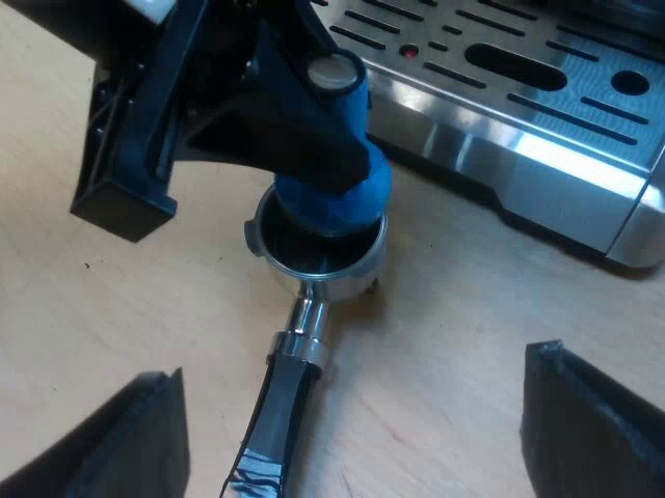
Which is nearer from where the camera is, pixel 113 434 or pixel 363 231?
pixel 113 434

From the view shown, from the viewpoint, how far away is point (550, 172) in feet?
1.020

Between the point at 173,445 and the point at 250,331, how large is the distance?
8.75 inches

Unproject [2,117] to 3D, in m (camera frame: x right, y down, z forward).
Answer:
(-0.222, -0.094, 0.419)

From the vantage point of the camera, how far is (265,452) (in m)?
0.263

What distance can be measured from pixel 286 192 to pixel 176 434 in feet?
0.559

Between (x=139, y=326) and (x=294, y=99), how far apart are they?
18.1cm

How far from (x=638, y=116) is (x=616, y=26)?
6.9 centimetres

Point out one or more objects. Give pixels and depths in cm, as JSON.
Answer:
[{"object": "blue tamper", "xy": [348, 197], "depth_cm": 26.1}, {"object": "holder", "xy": [303, 311], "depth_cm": 29.2}, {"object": "machine", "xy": [520, 135], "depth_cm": 31.6}, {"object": "table", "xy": [468, 311], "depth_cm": 32.8}]

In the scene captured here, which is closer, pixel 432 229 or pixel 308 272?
pixel 308 272

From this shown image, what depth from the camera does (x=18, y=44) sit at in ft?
1.507

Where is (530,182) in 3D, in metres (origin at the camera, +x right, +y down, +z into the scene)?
(0.095, -0.040, 0.320)

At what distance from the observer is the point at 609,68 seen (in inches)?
13.19

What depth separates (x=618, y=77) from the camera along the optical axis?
1.094 ft

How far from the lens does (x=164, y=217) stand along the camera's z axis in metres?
0.166

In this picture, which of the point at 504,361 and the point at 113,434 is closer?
the point at 113,434

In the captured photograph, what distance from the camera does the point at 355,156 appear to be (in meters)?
0.234

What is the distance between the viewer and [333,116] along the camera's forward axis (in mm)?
226
